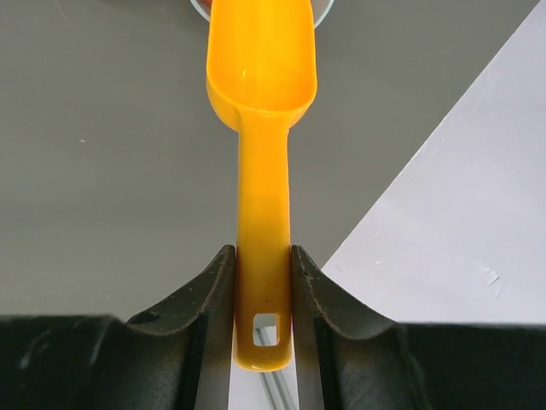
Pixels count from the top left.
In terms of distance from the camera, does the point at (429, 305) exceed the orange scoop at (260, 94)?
Yes.

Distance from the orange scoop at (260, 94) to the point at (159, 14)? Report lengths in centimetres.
13.6 centimetres.

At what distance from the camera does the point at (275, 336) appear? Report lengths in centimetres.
12.5 centimetres.

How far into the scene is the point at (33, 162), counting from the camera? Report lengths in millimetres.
262 millimetres.

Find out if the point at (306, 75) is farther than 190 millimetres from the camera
No.

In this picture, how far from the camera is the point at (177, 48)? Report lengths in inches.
9.5 inches.

